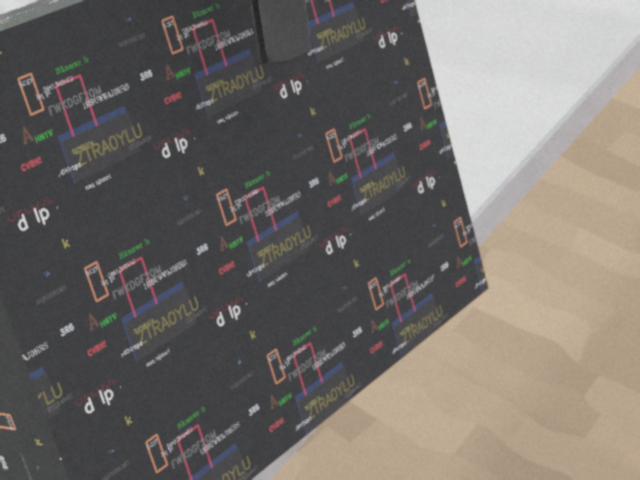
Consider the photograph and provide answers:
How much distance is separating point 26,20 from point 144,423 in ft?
0.416

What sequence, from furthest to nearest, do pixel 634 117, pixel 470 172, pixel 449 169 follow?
pixel 634 117, pixel 470 172, pixel 449 169

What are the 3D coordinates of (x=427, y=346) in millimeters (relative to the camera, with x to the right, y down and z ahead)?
(115, 114, 1404)

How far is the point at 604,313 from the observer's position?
1440 mm

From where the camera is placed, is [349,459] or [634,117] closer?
[349,459]

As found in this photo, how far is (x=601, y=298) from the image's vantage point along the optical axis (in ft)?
4.775

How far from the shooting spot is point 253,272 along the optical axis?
1.450ft

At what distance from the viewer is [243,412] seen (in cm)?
43.8

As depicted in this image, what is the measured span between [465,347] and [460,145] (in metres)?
0.759

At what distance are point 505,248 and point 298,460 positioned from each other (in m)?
0.376

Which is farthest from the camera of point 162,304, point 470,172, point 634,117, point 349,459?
point 634,117

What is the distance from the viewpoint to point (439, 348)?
140.3 cm

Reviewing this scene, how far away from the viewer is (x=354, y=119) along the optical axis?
48.2 centimetres

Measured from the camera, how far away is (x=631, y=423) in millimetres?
1337

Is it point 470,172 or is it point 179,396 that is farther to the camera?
point 470,172

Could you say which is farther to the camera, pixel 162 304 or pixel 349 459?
pixel 349 459

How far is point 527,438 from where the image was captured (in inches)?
52.06

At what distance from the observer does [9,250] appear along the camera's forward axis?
369 mm

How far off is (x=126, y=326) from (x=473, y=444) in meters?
0.957

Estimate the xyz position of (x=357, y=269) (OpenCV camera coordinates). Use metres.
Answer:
(0.014, 0.011, 0.482)

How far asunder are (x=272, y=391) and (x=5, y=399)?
0.097m

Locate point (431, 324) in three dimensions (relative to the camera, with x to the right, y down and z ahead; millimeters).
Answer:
(44, 33, 516)

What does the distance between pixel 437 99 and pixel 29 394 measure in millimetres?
216
